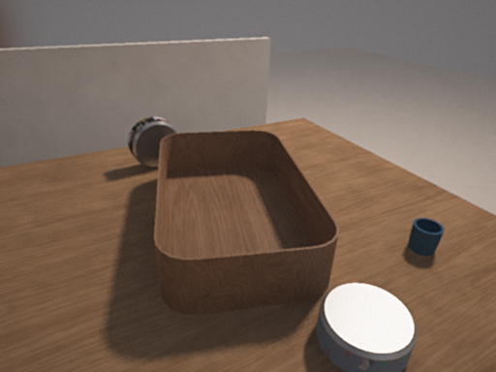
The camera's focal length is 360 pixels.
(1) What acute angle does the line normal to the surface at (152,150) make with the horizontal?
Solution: around 0°
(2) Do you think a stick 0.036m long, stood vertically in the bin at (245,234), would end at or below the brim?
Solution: yes
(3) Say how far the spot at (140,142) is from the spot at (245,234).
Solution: around 0.252m
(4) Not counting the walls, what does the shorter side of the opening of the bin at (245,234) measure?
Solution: around 0.185m
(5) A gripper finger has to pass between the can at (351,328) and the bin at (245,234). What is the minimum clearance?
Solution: around 0.018m
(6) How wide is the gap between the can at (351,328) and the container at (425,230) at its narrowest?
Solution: around 0.123m
